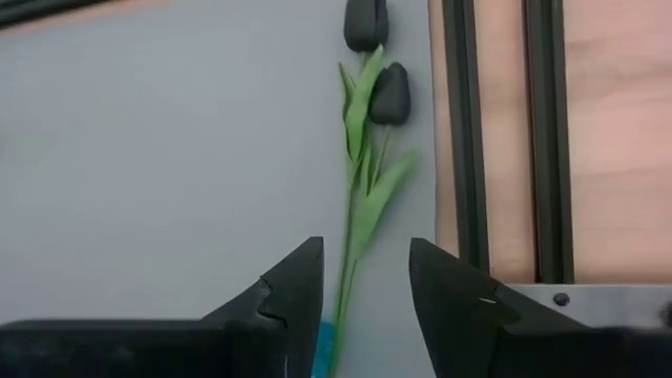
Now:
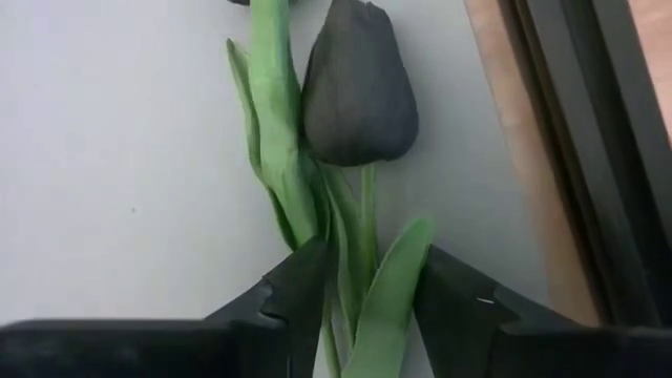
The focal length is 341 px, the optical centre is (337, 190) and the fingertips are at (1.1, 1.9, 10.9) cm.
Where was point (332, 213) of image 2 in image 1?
[367, 144]
